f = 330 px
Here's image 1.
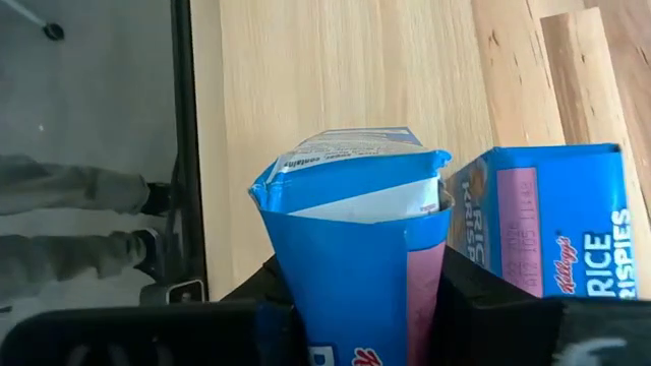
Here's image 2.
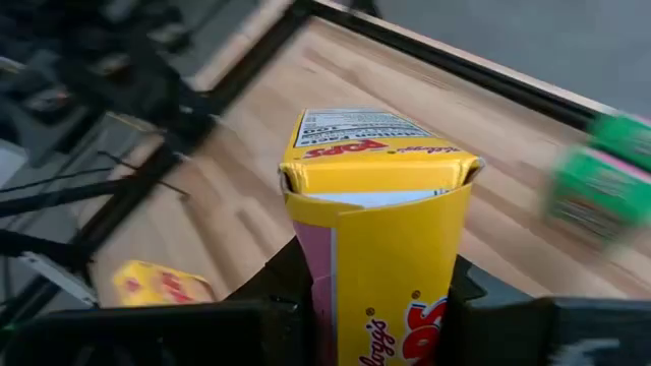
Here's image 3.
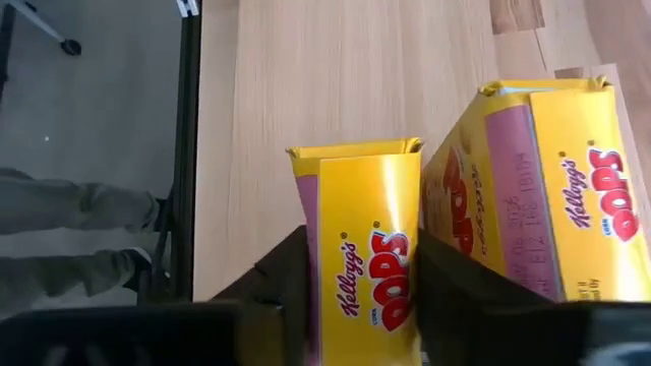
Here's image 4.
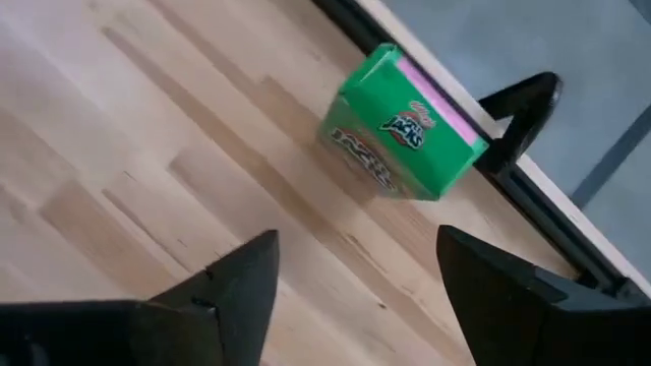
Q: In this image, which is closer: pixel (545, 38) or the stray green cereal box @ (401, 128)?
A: the stray green cereal box @ (401, 128)
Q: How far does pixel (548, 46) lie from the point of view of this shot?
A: 124.3 centimetres
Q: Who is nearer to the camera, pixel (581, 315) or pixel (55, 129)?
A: pixel (581, 315)
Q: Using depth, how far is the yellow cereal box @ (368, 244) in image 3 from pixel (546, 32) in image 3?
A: 29.5 centimetres
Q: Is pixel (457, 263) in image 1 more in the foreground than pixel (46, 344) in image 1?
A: no
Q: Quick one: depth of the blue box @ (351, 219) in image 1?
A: 6.2 centimetres
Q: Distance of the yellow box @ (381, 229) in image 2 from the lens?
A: 5.6 centimetres
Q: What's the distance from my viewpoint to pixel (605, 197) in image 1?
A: 10.0 centimetres
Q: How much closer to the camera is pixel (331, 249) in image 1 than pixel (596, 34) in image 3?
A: 20.6 centimetres
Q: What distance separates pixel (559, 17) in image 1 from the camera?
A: 27.2 centimetres
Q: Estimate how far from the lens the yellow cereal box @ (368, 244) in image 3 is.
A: 8.4 centimetres
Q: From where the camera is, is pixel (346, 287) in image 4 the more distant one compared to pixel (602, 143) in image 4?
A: no
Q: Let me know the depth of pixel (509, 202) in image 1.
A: 10.9 centimetres
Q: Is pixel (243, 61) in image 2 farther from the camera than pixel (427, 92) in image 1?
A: yes
